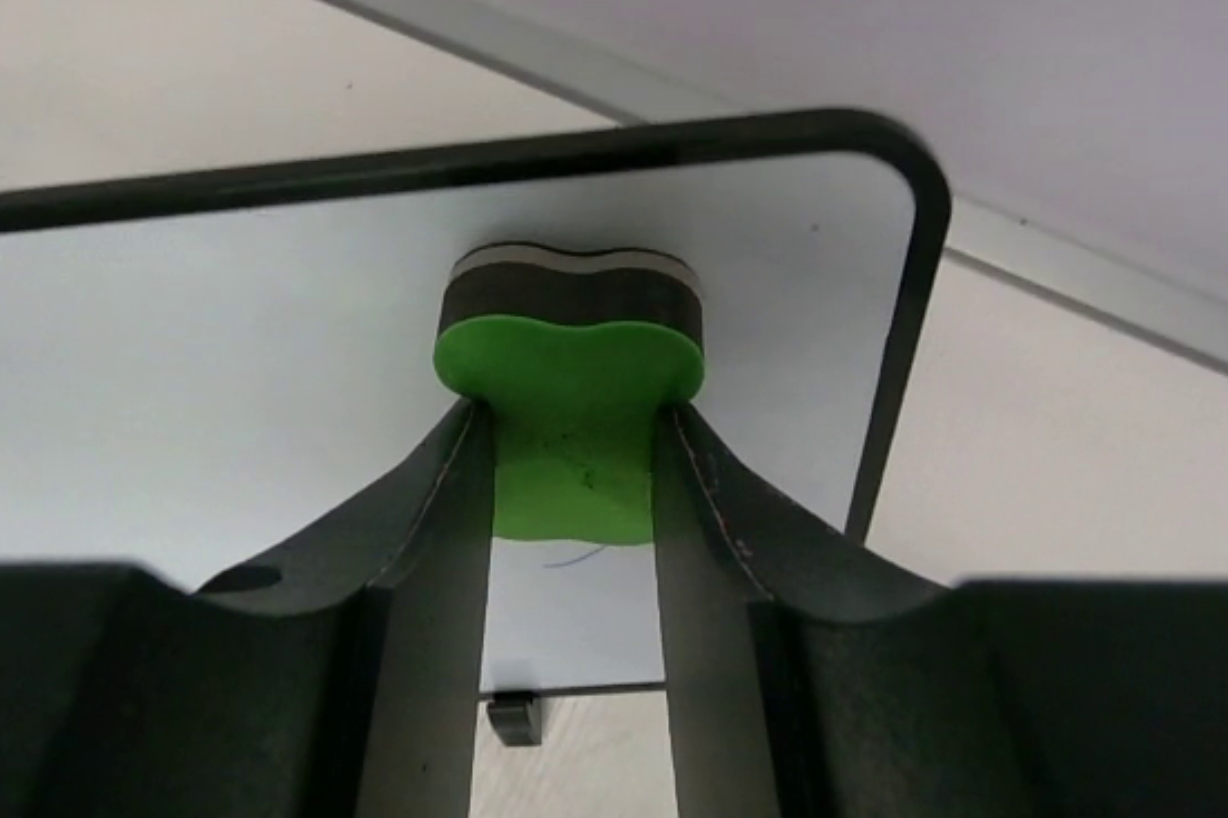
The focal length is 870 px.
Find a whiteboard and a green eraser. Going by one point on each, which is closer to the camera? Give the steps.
Whiteboard: pixel (154, 391), depth ≈ 17.1 cm
Green eraser: pixel (569, 342), depth ≈ 12.7 cm
Compare the depths: 12.7 < 17.1
Closer to the camera: green eraser
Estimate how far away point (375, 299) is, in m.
0.141
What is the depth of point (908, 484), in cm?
30.9
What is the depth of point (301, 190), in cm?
12.6
